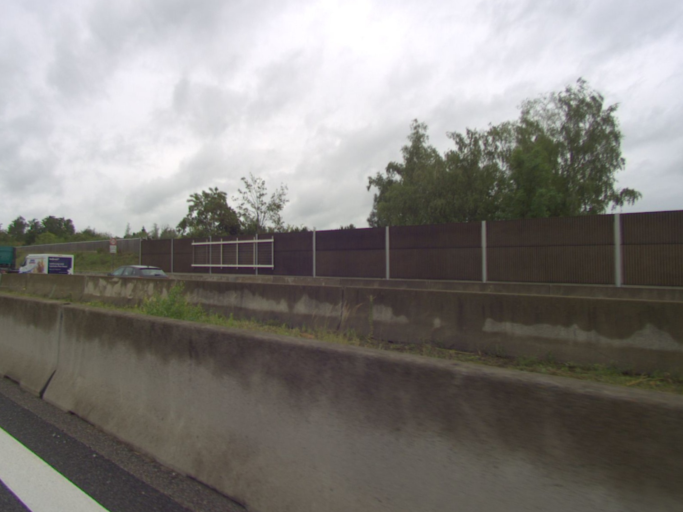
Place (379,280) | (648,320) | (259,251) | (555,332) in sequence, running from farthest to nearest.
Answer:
1. (259,251)
2. (379,280)
3. (555,332)
4. (648,320)

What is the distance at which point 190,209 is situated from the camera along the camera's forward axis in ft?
180

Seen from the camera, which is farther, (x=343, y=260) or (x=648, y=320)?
(x=343, y=260)

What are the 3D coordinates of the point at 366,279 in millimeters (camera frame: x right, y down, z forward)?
(1571, 1455, 29573)

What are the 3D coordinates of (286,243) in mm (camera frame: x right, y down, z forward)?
(-4165, -923, 33658)

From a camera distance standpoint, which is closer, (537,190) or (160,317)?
(160,317)

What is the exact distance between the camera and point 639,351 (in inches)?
249

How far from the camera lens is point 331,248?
31.3 m

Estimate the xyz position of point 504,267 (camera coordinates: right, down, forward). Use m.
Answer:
(8.52, 0.58, 24.51)

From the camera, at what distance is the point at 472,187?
3586 centimetres

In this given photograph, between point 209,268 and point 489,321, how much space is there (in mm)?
34166

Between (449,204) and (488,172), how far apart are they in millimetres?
4043

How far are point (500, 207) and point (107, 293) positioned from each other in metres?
33.8

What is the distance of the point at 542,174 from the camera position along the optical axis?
32362 millimetres

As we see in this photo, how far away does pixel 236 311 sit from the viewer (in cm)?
1099

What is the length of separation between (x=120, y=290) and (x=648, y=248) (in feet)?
71.6

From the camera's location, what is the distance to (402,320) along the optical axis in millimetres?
8399

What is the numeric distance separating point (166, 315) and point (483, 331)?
8.34m

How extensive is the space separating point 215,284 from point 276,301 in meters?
2.29

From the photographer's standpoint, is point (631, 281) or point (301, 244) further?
point (301, 244)

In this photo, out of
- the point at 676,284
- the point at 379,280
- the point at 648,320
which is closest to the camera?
the point at 648,320

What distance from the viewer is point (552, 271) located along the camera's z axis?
911 inches

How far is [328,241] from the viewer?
103ft
